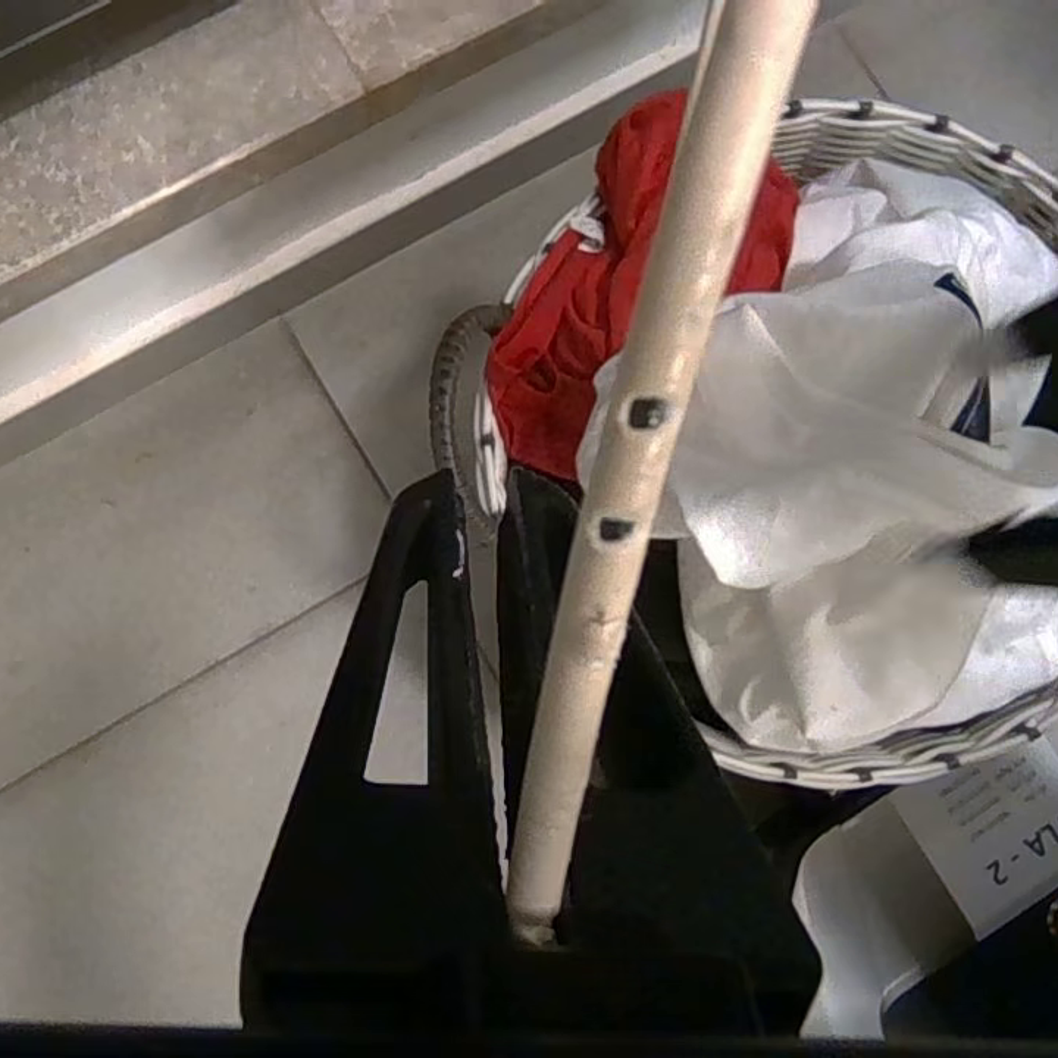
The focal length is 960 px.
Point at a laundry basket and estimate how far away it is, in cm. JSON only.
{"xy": [835, 130], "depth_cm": 52.1}
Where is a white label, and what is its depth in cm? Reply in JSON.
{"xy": [1004, 825], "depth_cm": 54.8}
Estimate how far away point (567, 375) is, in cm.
49.4
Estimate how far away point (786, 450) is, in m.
0.38
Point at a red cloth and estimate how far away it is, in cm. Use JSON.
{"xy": [560, 340], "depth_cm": 49.2}
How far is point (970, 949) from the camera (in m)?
0.55
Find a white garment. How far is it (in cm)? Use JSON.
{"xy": [860, 641], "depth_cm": 41.9}
